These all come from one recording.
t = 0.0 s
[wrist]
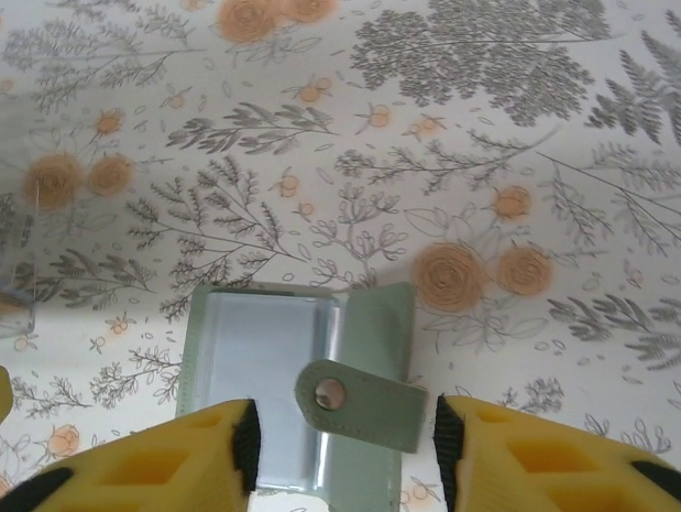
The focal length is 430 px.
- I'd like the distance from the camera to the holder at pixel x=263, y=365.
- It's about 22.8 cm away.
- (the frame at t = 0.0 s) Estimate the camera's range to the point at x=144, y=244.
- The point at x=144, y=244 sits about 26.3 cm away.
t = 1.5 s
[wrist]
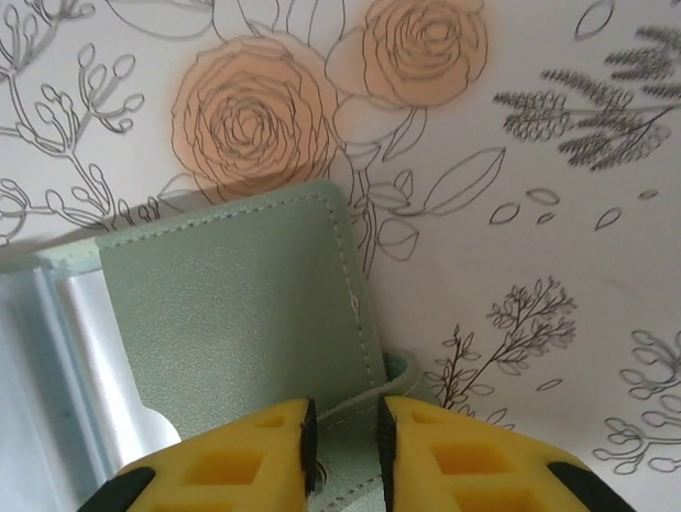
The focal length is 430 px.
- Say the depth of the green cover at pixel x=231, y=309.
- I'd say 9.8 cm.
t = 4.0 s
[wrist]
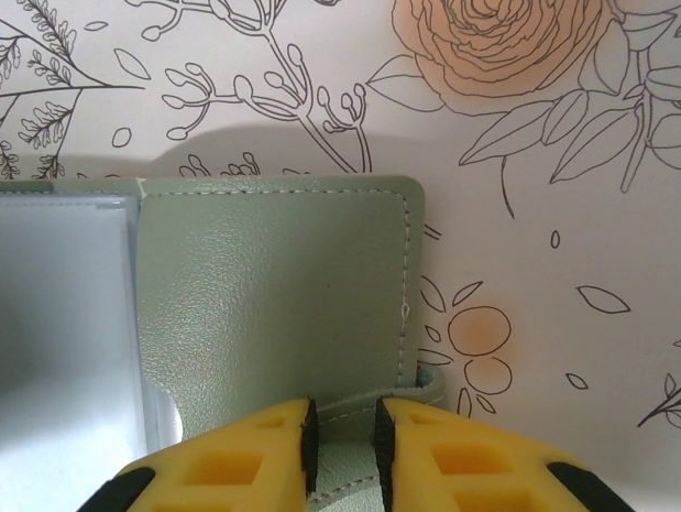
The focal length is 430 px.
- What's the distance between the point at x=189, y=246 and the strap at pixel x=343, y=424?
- My estimate is 5.0 cm.
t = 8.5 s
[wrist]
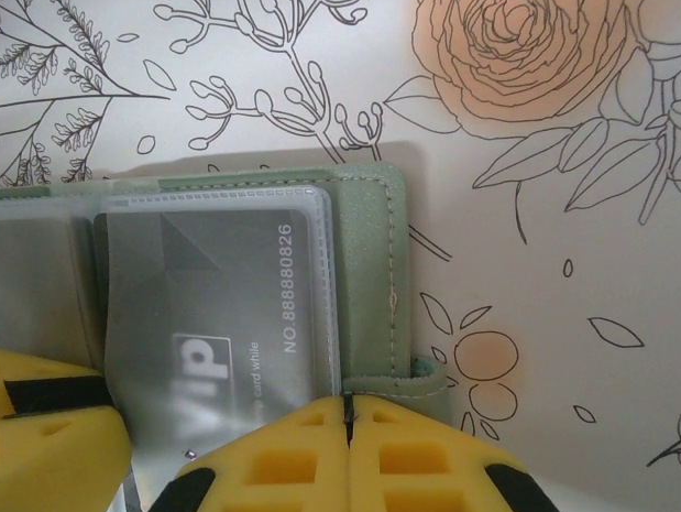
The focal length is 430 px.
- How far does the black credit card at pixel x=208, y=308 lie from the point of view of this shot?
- Estimated at 9.6 cm.
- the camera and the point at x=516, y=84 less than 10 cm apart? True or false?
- true
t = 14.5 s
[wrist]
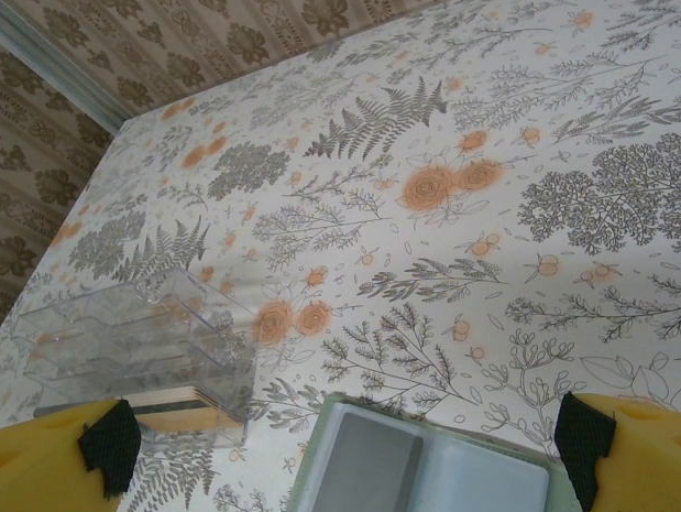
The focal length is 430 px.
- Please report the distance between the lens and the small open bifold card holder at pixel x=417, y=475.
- The depth is 24.0 cm.
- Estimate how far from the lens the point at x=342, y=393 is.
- Depth: 30.0 cm.
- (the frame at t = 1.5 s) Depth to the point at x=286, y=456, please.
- About 6.6 cm from the camera.
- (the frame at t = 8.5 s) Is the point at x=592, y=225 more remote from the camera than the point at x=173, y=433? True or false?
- false
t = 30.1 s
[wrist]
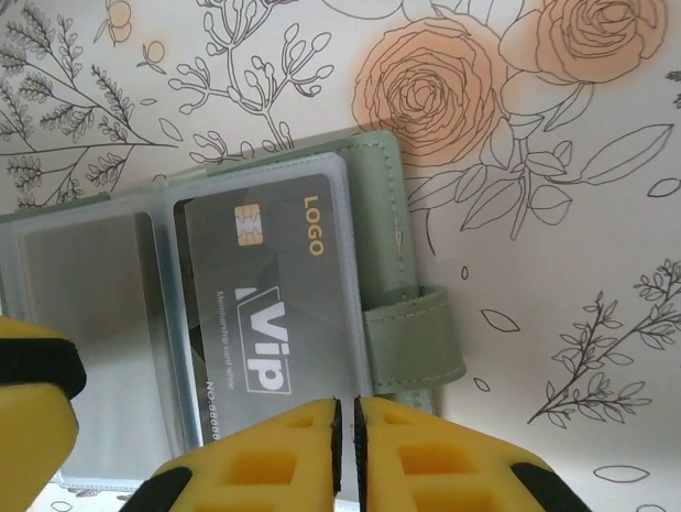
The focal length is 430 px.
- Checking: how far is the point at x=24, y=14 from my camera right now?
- 15.6 cm or so.
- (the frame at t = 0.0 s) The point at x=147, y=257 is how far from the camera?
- I'd estimate 26.1 cm.
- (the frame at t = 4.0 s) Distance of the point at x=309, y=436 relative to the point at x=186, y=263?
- I get 4.3 cm.
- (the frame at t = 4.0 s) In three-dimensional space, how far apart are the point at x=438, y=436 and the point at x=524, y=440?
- I'd say 1.4 cm.
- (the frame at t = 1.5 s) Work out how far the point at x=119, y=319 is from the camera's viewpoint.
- I'd say 10.2 cm.
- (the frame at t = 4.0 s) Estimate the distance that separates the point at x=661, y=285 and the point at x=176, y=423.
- Estimated: 10.8 cm.
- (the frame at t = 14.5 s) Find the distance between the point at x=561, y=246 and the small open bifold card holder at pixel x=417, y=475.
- I'd say 16.8 cm.
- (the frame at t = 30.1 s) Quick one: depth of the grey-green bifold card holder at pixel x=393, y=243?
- It's roughly 11.3 cm from the lens.
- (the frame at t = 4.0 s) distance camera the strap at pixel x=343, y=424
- Around 9.1 cm.
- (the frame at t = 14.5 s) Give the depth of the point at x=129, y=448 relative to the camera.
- Maybe 9.1 cm.
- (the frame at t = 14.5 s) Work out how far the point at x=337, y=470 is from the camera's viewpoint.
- Somewhere near 26.2 cm.
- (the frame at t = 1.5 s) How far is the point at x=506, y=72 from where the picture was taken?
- Somewhere near 8.9 cm.
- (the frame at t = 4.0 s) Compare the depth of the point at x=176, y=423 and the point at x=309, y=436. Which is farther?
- Farther: the point at x=176, y=423
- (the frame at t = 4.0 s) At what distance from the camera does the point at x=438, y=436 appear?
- Looks like 7.2 cm.
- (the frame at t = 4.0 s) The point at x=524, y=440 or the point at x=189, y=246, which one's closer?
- The point at x=524, y=440 is closer to the camera.
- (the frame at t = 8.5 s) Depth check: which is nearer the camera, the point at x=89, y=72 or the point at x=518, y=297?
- The closer one is the point at x=518, y=297.
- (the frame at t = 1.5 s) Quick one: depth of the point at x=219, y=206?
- It's roughly 9.8 cm from the lens.
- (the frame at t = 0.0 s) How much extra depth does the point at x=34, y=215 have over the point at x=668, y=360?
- 6.5 cm more distance.
